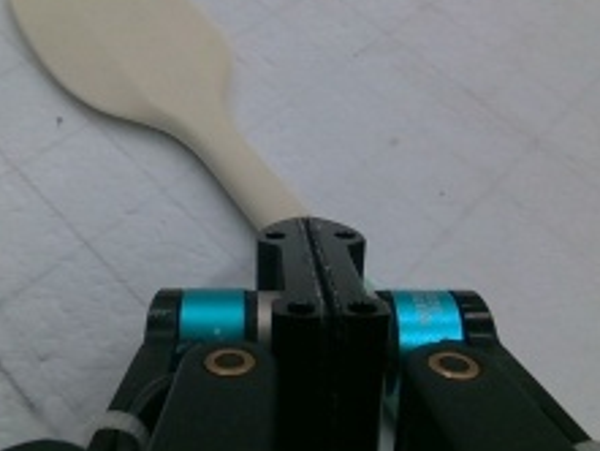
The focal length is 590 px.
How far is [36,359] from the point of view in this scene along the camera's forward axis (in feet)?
0.32

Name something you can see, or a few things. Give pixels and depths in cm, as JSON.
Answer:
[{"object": "cream blade", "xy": [128, 39], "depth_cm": 14.1}]

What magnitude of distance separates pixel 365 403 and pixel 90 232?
0.06 m

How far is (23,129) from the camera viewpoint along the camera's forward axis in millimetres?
121

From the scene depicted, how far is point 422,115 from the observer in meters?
0.15

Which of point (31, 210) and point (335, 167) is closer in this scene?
point (31, 210)

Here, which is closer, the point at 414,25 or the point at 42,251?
the point at 42,251

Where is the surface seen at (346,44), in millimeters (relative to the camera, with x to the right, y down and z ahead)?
(12, -47, 156)

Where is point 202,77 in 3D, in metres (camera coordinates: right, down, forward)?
(-0.023, -0.035, 0.140)

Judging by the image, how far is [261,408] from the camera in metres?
0.06

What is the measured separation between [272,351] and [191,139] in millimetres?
65

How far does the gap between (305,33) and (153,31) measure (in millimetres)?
39

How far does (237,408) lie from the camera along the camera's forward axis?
6.2 cm

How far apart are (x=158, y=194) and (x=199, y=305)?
0.04 meters

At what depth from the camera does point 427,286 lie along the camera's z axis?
0.12m

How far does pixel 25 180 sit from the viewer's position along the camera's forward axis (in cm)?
11.4

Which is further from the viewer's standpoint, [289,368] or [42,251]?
[42,251]

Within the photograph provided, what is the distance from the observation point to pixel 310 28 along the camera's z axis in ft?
0.52
